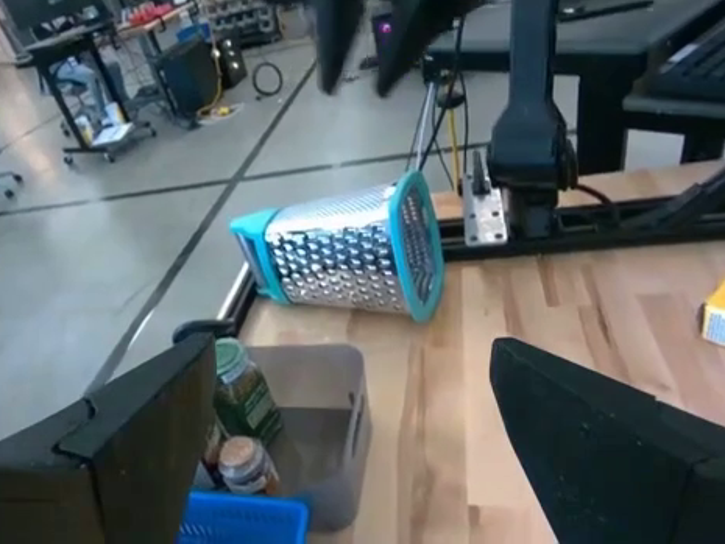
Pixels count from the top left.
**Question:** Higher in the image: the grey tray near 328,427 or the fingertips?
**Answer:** The fingertips.

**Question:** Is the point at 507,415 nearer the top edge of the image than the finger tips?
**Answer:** No.

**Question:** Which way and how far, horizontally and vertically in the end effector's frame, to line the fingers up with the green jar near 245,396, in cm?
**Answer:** 6.7 cm to the left / 20.4 cm down.

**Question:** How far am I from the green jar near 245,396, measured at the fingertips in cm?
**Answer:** ~35.6 cm.

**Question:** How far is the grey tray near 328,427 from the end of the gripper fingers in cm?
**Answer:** ~40.1 cm.

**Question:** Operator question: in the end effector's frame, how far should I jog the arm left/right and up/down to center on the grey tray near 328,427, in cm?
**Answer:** 0.7 cm to the right / 25.6 cm down.

